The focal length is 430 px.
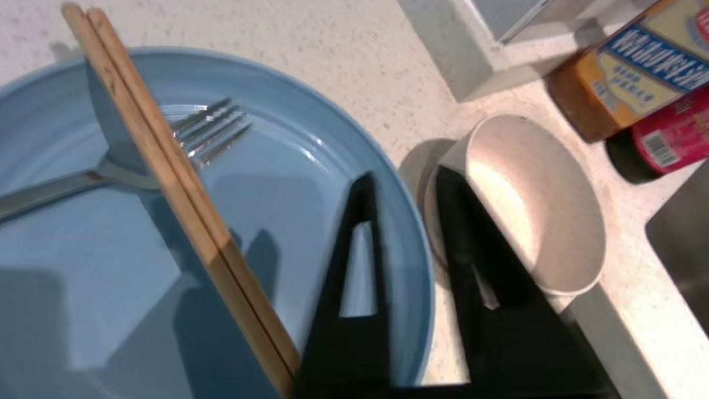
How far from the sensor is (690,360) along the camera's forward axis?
0.319 m

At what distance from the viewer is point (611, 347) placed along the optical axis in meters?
0.314

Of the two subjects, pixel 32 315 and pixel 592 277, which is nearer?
pixel 32 315

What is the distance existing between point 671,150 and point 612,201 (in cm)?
6.2

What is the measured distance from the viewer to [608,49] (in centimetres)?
32.5

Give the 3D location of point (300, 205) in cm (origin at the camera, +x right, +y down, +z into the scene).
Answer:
(-2.7, 0.3, 21.2)

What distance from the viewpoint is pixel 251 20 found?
25.3 centimetres

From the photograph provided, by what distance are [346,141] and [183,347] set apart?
0.122m

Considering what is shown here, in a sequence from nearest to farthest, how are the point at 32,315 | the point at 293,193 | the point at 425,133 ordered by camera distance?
the point at 32,315 → the point at 293,193 → the point at 425,133

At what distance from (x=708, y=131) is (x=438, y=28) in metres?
0.230

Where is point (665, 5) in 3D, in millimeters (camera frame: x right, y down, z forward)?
(219, -137, 289)

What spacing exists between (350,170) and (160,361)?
121 millimetres

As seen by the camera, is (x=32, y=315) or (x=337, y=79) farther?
(x=337, y=79)

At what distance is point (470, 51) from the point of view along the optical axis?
11.40 inches

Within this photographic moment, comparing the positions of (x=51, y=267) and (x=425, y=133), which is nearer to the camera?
(x=51, y=267)

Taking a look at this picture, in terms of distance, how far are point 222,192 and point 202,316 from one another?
5.5cm

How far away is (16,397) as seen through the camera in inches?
5.51

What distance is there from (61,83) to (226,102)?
6.3 centimetres

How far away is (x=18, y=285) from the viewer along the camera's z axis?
15.2cm

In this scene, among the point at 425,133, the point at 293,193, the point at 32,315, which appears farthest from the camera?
the point at 425,133

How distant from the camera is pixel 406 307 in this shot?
203 millimetres

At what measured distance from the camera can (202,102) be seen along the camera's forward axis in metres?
0.202

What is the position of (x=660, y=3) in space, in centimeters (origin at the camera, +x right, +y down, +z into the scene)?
(21.9, -14.1, 29.4)
